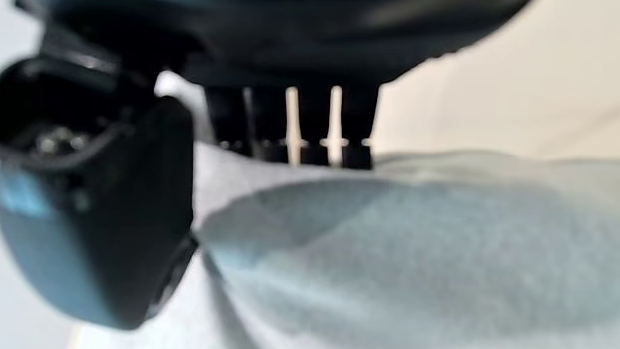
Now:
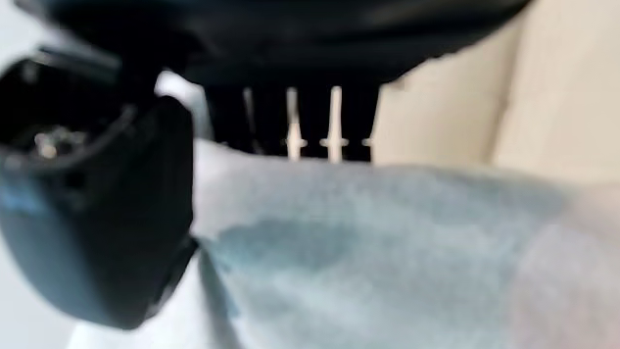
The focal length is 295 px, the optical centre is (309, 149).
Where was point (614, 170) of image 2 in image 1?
hidden
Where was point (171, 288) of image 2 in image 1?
on the gripper
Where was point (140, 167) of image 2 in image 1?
on the gripper
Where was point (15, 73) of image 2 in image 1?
on the gripper
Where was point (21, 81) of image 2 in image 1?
on the gripper
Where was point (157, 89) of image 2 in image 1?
on the gripper
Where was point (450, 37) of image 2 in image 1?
on the gripper
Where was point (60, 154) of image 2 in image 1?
on the gripper
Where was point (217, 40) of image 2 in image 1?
on the gripper
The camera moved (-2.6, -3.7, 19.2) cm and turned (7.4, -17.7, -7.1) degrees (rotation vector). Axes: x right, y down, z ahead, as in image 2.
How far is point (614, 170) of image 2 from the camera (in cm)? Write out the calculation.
Same point in image 1: hidden, so can't triangulate
Depth ~ 30.6 cm
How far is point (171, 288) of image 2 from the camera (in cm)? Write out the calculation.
Same point in image 1: it moves with the camera, so can't triangulate
Depth ~ 9.8 cm
